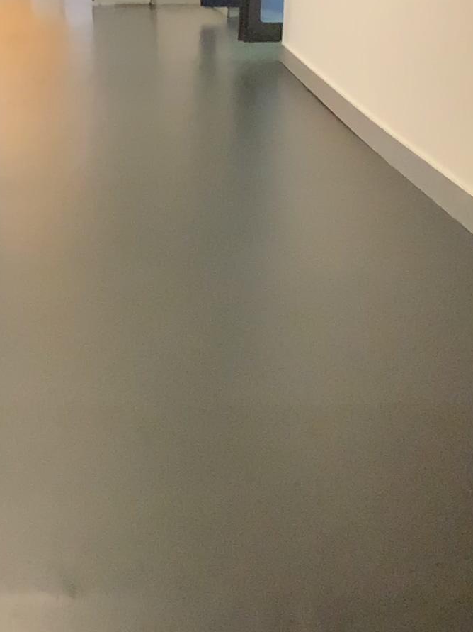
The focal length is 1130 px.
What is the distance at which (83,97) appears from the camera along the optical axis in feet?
13.7

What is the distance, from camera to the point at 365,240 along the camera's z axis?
99.7 inches

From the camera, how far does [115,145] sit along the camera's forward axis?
3.41m

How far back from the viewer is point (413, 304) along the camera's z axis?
2128mm

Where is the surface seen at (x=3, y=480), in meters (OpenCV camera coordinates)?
(-0.30, 0.21, 1.43)

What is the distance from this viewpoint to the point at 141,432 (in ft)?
5.18

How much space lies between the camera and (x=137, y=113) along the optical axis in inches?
154

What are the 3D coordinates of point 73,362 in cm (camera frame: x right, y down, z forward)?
(-26, 8, 181)

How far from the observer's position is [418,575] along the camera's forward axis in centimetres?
127

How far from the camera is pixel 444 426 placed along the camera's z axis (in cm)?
163

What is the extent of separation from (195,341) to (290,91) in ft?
8.78

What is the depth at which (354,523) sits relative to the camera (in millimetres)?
1373

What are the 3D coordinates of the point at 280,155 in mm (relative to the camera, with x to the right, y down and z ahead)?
(127, -471, 3351)
